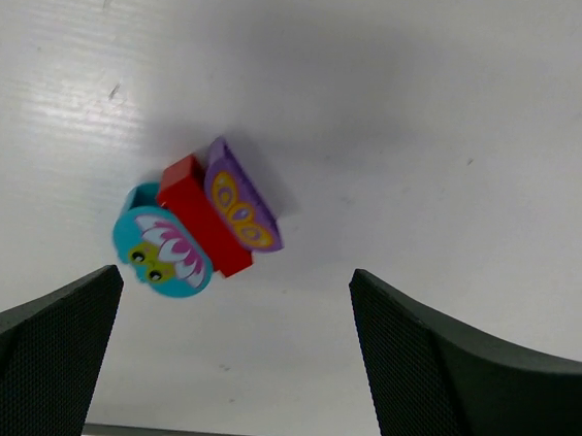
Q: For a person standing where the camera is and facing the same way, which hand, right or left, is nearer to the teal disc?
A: Left.
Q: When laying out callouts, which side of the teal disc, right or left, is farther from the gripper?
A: Left.
